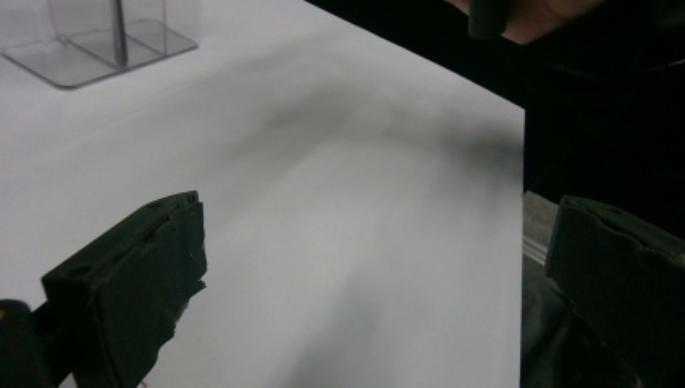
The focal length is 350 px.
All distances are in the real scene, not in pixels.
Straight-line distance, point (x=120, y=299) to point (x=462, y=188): 262 millimeters.
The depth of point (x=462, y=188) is 282 millimeters.
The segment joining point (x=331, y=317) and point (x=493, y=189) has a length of 192 millimeters.
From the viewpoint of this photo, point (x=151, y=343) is 67 millimeters away.
